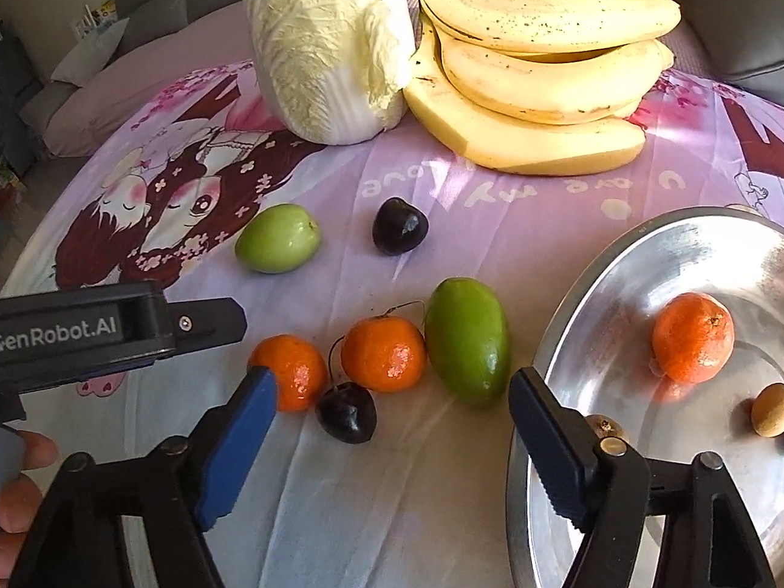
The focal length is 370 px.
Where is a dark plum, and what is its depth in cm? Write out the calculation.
Location: (398, 226)
Opposite edges: (381, 253), (413, 206)
Size in the image = sqrt((413 - 381)^2 + (253 - 206)^2) = 57 px
Actual size ≈ 3.1 cm
Depth = focal length * actual size / size in the image = 370 * 3.1 / 57 = 20.1 cm
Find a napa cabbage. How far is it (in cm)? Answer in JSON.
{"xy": [328, 30], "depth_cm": 17.2}
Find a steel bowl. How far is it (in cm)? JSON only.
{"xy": [625, 307], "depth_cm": 15.1}
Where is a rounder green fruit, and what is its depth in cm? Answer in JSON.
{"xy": [276, 238], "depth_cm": 20.1}
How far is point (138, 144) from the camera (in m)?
0.377
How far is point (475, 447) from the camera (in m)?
0.141
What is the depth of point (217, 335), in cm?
13.2
